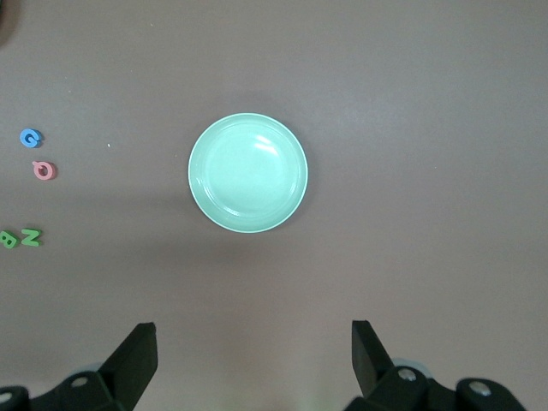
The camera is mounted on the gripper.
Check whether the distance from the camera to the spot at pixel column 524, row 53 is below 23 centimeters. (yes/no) no
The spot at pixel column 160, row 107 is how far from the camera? 55.8 centimeters
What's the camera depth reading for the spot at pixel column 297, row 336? 62.1 centimeters
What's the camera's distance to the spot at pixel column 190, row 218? 58.9 centimeters
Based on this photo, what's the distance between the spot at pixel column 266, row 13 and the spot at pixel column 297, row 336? 56.4 centimeters
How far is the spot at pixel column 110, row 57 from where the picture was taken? 54.7 centimeters
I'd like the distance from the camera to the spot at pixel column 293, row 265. 59.8 centimeters
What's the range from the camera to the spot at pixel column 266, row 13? 52.9 centimeters
